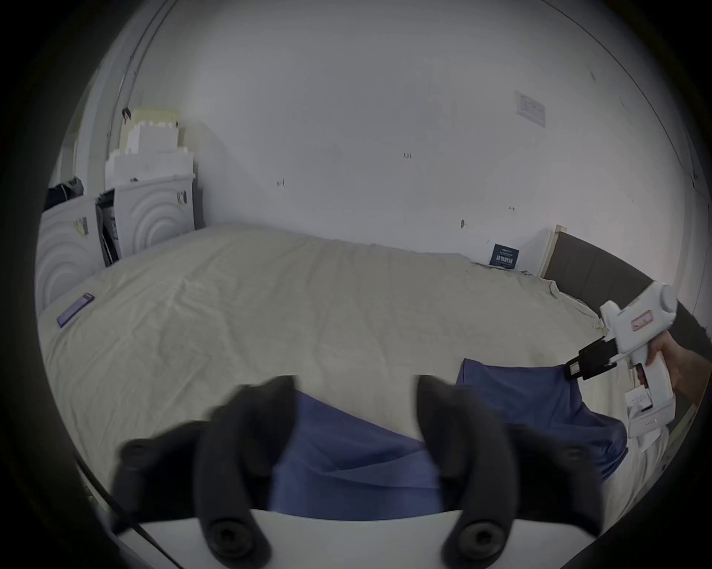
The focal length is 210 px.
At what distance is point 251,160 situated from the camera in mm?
963

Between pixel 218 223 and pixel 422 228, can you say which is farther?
pixel 218 223

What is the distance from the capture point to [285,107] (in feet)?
2.677

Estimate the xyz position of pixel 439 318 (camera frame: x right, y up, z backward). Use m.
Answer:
(0.193, -0.078, -0.463)

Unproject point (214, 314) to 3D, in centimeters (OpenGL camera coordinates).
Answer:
(-29.2, -6.1, -36.7)

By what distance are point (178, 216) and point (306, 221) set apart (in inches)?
31.08

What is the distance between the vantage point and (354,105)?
30.97 inches

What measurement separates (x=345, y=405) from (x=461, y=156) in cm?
111.3

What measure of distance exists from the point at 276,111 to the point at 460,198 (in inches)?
42.89

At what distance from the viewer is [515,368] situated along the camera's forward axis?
31.8cm

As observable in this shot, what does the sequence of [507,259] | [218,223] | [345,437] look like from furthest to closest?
[218,223] > [507,259] > [345,437]

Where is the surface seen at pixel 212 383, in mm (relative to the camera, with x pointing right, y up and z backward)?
(-209, -143, -237)

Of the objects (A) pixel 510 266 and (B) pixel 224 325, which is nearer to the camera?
(B) pixel 224 325

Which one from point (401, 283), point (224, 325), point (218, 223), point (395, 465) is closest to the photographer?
point (395, 465)

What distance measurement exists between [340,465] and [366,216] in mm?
1012

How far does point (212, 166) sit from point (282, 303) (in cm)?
123.5

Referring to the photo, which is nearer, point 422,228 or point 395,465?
point 395,465

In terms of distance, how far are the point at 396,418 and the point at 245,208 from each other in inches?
50.56

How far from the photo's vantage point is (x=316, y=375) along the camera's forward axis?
29.1 centimetres

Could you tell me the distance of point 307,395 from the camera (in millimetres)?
257

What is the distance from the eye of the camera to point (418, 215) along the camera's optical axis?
0.986 meters

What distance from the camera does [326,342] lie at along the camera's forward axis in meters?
0.357

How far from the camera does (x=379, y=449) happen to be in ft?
0.676
